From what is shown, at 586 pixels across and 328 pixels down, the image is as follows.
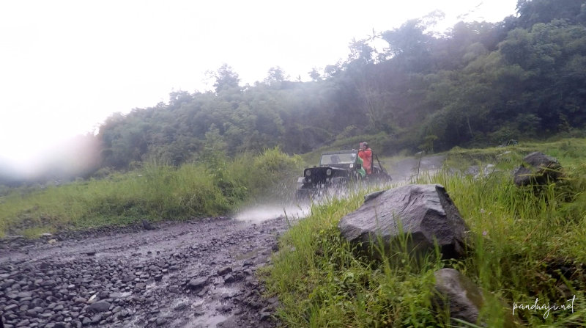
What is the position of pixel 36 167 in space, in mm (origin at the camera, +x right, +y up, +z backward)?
(-16492, -236, -22000)

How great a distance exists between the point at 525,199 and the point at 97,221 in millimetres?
9186

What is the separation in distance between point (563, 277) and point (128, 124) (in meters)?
31.0

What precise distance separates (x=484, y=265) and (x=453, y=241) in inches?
17.1

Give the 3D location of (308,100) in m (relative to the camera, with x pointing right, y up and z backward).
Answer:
(1.37, 5.73, -31.05)

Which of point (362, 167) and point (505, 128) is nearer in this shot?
point (505, 128)

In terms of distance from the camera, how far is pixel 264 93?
27859 mm

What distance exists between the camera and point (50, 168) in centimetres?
2430

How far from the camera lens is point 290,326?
2.61 metres

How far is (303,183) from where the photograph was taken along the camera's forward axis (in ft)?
29.0

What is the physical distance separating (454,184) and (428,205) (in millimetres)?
1457

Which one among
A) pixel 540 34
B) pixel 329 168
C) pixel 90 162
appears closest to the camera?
pixel 329 168

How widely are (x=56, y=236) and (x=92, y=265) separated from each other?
3.67 m

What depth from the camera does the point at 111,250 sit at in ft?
19.9

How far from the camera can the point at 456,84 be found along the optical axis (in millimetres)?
14602

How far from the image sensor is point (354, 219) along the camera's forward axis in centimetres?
333

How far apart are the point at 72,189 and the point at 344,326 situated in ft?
42.0

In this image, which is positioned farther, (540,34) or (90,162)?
(90,162)

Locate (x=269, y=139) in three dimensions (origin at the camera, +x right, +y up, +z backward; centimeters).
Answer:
(-148, 155, -2192)

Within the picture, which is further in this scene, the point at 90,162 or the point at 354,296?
the point at 90,162

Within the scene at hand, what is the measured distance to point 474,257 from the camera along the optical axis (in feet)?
7.97

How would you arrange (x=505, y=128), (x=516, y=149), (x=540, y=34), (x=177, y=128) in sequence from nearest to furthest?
(x=516, y=149) < (x=505, y=128) < (x=540, y=34) < (x=177, y=128)

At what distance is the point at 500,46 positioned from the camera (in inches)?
585
